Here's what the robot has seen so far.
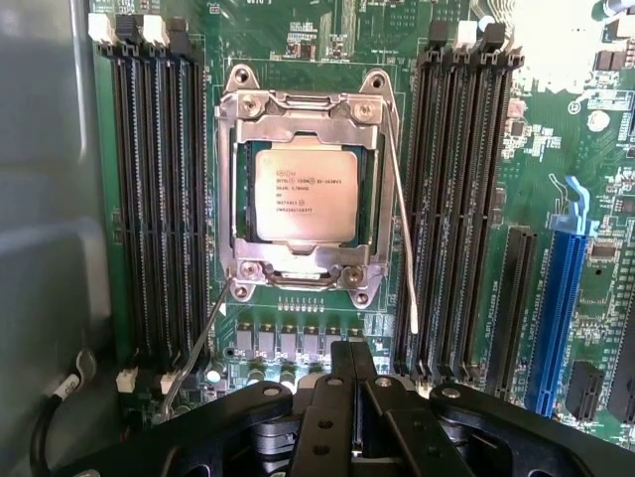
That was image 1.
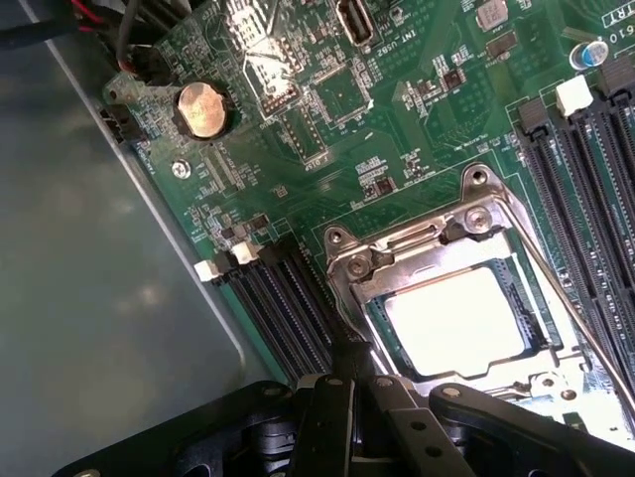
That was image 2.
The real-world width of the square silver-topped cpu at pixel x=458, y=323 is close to 4 centimeters.
